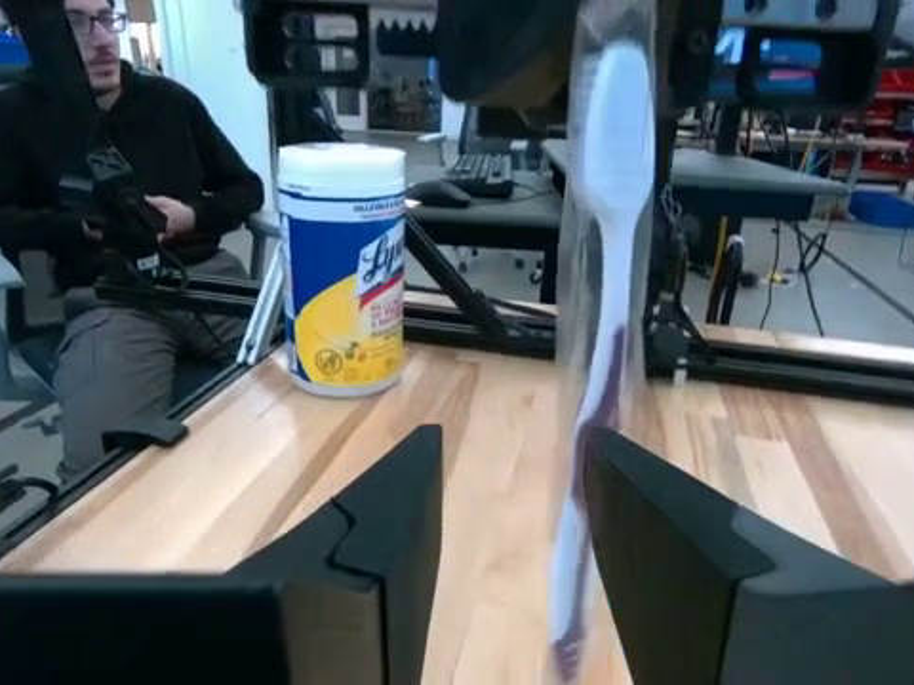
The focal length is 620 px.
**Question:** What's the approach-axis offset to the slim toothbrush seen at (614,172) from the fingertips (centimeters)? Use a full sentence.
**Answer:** The remaining forward travel before the fingers are even with the slim toothbrush seen at (614,172) is 3.2 centimeters.

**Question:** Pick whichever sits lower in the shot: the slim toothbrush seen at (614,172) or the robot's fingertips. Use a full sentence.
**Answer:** In the shot, the robot's fingertips appear lower than the slim toothbrush seen at (614,172).

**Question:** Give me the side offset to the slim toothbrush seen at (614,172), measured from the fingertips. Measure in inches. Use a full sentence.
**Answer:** The arm's lateral step to align the jaws with the slim toothbrush seen at (614,172) is 0.8 inches to the right.

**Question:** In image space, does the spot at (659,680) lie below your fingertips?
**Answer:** Yes.

